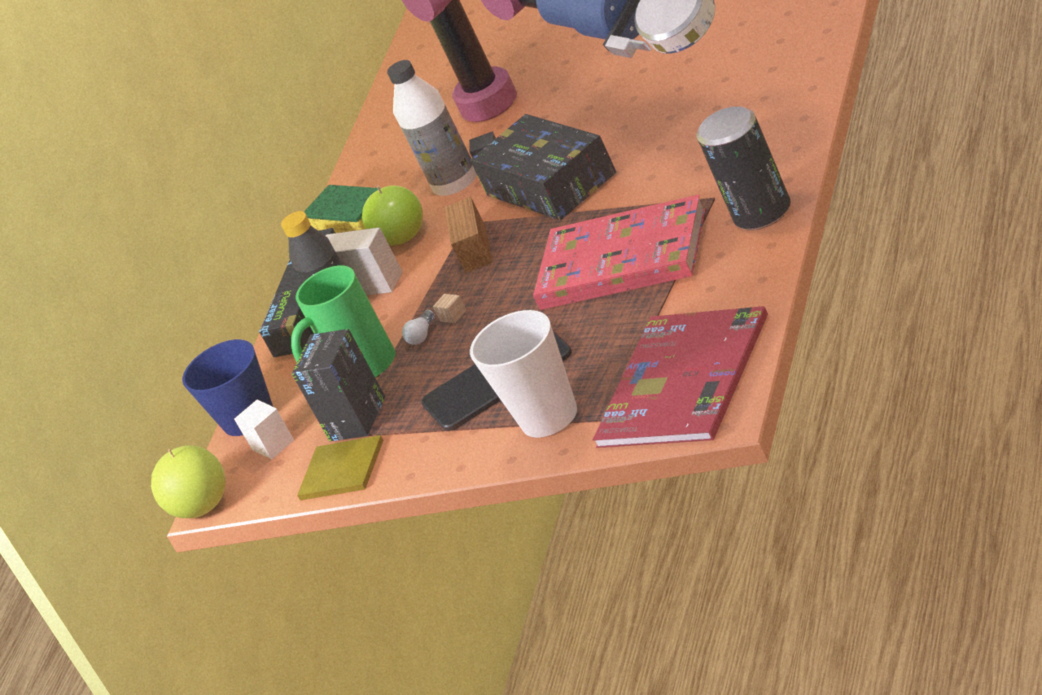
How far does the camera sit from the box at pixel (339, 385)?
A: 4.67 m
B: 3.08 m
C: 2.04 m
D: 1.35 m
B
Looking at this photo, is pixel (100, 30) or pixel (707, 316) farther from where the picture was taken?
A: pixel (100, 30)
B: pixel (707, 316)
A
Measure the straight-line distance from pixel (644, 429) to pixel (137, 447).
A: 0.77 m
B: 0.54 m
A
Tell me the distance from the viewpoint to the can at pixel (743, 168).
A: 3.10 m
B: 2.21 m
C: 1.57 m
A
